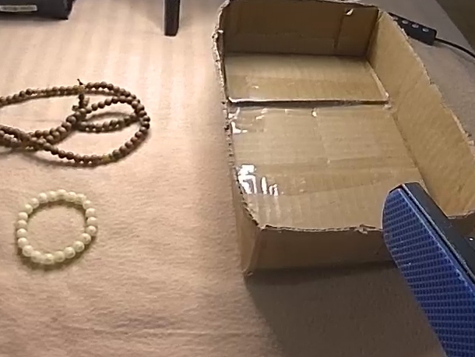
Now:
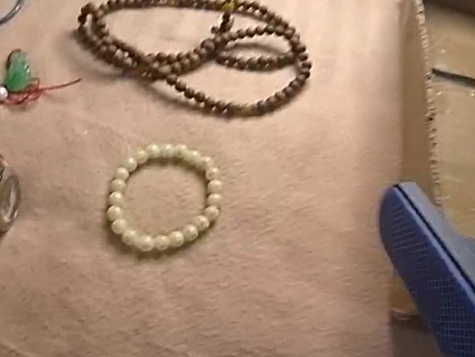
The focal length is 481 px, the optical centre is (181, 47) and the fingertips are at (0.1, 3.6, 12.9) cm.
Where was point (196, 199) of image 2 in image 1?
[78, 224]
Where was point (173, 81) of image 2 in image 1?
[49, 148]
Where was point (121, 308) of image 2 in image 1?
[39, 305]
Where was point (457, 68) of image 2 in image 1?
[270, 96]
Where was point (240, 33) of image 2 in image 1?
[94, 107]
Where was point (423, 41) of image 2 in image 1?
[221, 83]
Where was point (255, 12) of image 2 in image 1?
[104, 89]
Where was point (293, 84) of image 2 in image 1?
[137, 134]
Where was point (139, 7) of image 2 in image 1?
[17, 101]
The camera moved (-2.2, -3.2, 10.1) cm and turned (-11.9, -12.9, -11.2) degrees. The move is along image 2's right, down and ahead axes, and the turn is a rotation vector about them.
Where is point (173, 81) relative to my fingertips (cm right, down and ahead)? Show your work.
Same point in image 1: (49, 148)
Lens distortion: too large to triangulate
Depth by eye ≈ 27.8 cm
Right of the camera = (x − centre x) × depth ÷ focal length = (173 − 181) × 27.8 ÷ 481 = -0.5 cm
Down from the camera = (y − centre y) × depth ÷ focal length = (81 − 47) × 27.8 ÷ 481 = 2.0 cm
From the fingertips = (right, down, depth) − fingertips = (-0.5, 2.0, 27.8) − (0.1, 3.6, 12.9) = (-0.6, -1.6, 14.9) cm
Would closing now pinch that exact spot? no
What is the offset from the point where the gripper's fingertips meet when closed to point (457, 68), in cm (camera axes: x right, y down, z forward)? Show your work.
Same point in image 1: (270, 96)
Lens distortion: too large to triangulate
Depth by eye ≈ 29.4 cm
Right of the camera ≈ 19.1 cm
Down from the camera ≈ 1.4 cm
From the fingertips = (right, down, depth) − fingertips = (19.1, 1.4, 29.4) − (0.1, 3.6, 12.9) = (19.0, -2.2, 16.5) cm
Would closing now pinch that exact spot? no
